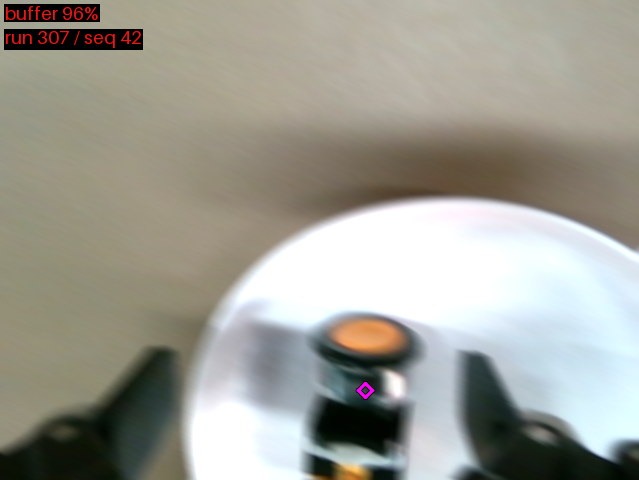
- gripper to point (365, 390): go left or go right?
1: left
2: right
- 2
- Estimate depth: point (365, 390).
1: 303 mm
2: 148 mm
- 2
